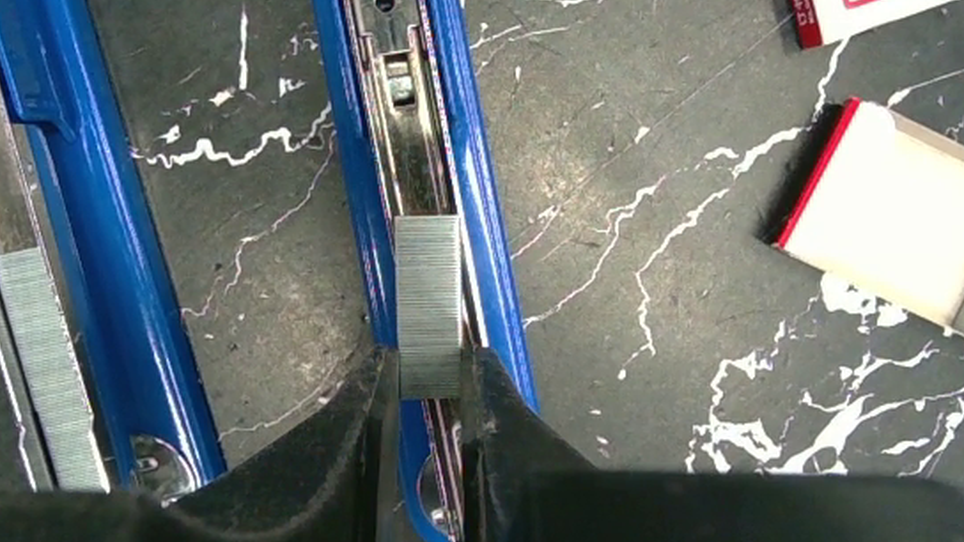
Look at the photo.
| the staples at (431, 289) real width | 1.3 cm |
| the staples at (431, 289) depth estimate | 14.8 cm |
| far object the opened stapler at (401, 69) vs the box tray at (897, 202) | the box tray |
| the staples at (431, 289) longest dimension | 3.6 cm |
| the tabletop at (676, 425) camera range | 19.5 cm |
